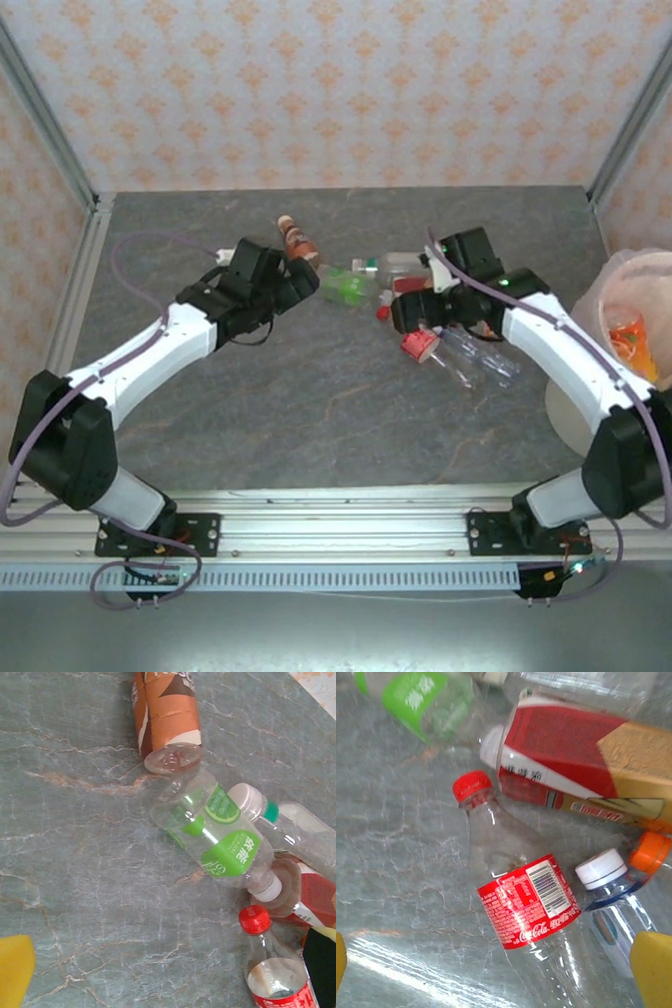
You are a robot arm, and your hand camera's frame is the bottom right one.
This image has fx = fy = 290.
claw alignment to the red-and-amber labelled bottle near (600, 768) (metres; count right and down as positive) = [0.070, -0.035]
L/R of the white cap near (607, 877) w.r.t. gripper = right
tool tip to the red label near (527, 902) (metres) = 0.090
